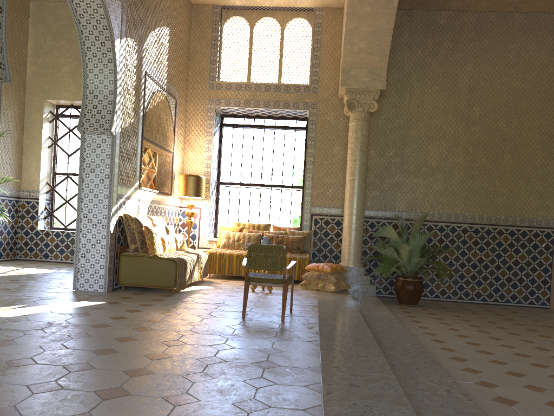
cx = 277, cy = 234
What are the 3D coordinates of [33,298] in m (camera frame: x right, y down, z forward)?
(-4.27, 1.11, 8.41)

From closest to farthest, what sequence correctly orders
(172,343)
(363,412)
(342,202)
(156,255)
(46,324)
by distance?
(363,412) < (172,343) < (46,324) < (156,255) < (342,202)

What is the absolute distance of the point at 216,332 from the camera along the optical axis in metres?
6.62

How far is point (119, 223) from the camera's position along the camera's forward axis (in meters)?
9.93

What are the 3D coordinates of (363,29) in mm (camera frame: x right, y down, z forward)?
(2184, -5189, 12124)

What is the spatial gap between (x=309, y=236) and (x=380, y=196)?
240 centimetres

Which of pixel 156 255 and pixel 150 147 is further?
pixel 150 147

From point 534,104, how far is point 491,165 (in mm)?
2074

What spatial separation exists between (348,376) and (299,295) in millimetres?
5766

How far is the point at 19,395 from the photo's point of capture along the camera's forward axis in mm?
3923

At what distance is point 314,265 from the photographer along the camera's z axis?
1196 centimetres

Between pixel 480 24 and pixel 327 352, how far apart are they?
1196cm

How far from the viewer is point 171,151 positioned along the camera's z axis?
1305cm

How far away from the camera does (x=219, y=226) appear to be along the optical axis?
1395 cm

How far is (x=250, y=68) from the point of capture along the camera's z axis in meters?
14.4

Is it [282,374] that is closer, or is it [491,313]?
[282,374]

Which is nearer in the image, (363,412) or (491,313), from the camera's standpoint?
(363,412)

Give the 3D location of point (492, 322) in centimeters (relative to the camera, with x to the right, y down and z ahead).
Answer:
(491, 198, 1091)

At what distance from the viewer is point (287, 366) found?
205 inches

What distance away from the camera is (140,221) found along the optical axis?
32.8 ft

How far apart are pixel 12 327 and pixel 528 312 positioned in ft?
39.6

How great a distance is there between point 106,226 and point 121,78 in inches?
118

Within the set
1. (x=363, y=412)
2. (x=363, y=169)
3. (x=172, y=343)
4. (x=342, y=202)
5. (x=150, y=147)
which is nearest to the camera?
(x=363, y=412)
